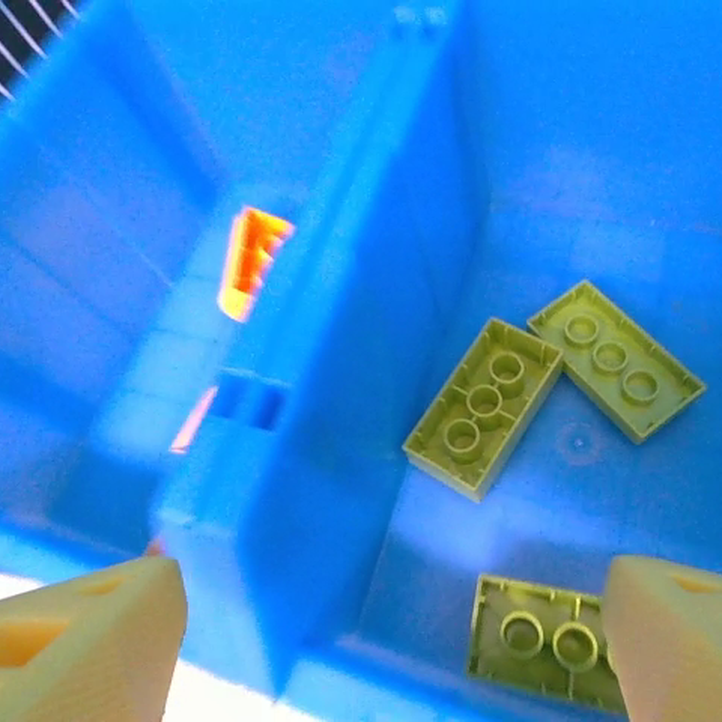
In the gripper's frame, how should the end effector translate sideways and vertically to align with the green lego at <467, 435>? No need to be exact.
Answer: It's 3 centimetres right and 5 centimetres down in the gripper's frame.
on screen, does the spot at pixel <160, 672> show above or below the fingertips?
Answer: In the 2D image, the spot at pixel <160, 672> is below the fingertips.
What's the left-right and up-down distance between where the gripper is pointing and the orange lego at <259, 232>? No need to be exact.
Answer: Left by 6 centimetres, then up by 1 centimetre.
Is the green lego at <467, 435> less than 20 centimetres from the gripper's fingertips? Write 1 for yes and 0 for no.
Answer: 1
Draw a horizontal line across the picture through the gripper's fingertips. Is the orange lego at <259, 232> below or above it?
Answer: In the picture, the orange lego at <259, 232> is above the gripper's fingertips.
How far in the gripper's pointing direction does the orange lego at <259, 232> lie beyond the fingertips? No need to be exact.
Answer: ~20 centimetres.
